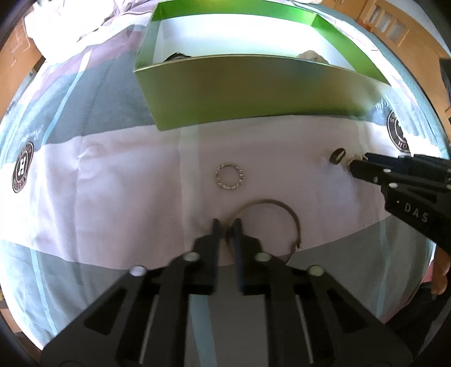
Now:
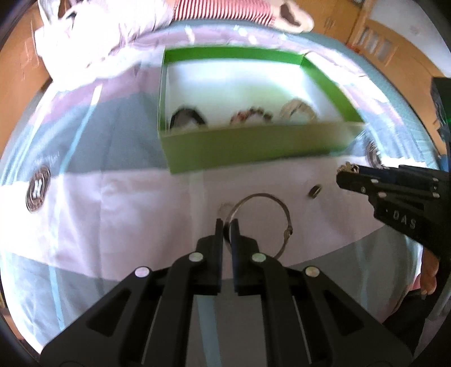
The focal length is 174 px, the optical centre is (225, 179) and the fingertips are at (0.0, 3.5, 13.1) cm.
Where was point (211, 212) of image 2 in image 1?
[207, 177]
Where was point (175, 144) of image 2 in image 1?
[156, 83]
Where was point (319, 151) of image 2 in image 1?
[337, 111]
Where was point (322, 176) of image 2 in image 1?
[342, 140]
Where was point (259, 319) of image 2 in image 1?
[263, 319]
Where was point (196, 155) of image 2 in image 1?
[187, 102]
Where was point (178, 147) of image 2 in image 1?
[160, 88]
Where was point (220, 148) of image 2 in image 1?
[217, 91]
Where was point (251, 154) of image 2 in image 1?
[258, 104]
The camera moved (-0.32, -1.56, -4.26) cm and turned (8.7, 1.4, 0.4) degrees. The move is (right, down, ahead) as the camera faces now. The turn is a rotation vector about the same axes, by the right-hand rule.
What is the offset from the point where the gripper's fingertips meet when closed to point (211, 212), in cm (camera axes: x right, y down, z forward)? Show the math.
Match in image 1: (207, 177)
Lens distortion: small
Corrected for the turn = (207, 177) rotated by (-8.7, -1.4, -0.4) degrees = (203, 204)
Disparity in x = 203 - 211 = -8 px, too small to triangulate
Depth by eye ~ 18.0 cm
Right of the camera = (x - centre x) * depth / focal length = (211 - 225) * 18.0 / 174 = -1.4 cm
Down from the camera = (y - centre y) * depth / focal length = (212 - 179) * 18.0 / 174 = 3.4 cm
From the fingertips = (right, down, depth) - fingertips = (-1.4, 3.4, 18.0) - (0.0, 3.5, 13.1) = (-1.4, -0.1, 4.9) cm
Between the fingers? no
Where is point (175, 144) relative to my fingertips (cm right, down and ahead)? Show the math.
Match in image 1: (156, 83)
Lens distortion: too large to triangulate
Depth by eye ~ 14.7 cm
Right of the camera ~ -4.4 cm
Down from the camera ~ -3.1 cm
From the fingertips = (right, down, depth) - fingertips = (-4.4, -3.1, 14.7) - (0.0, 3.5, 13.1) = (-4.4, -6.6, 1.6) cm
Between the fingers? no
